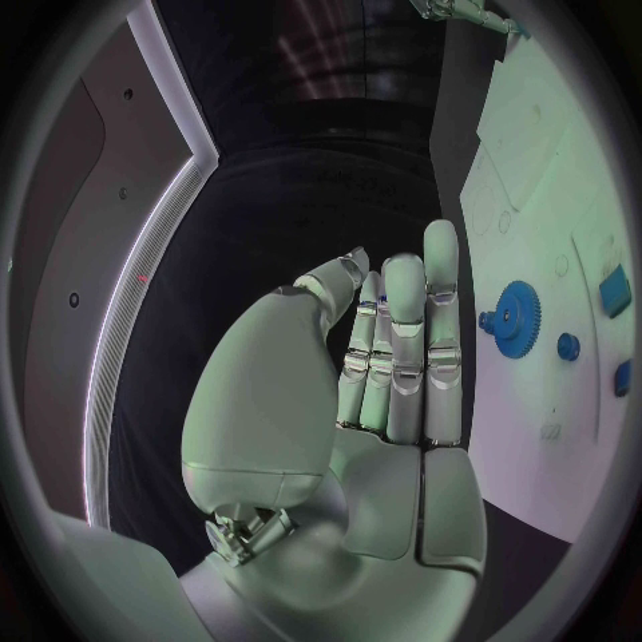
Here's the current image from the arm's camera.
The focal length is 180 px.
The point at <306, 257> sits 77.0 centimeters from the camera.
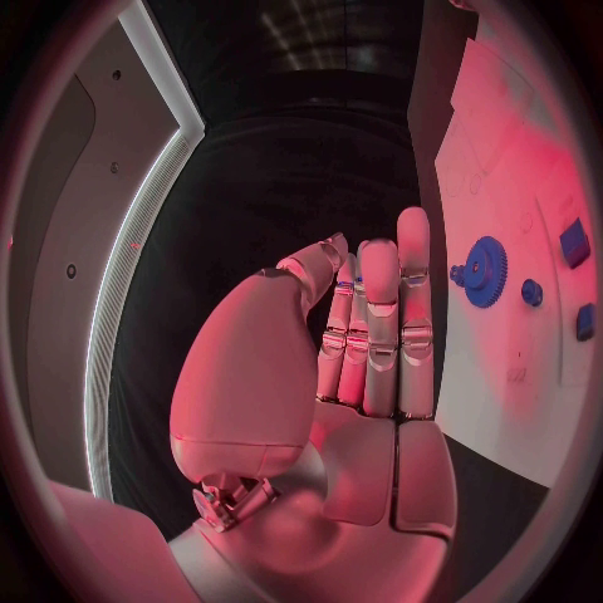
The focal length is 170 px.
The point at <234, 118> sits 110.3 centimeters from the camera.
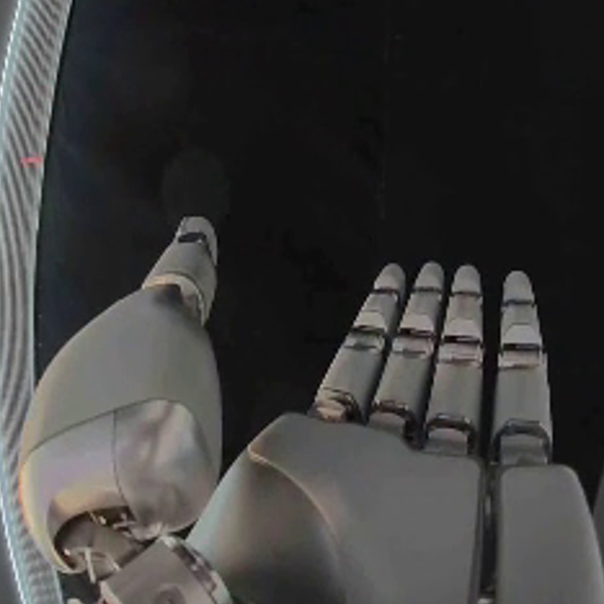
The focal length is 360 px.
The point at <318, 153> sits 69.0 centimeters from the camera.
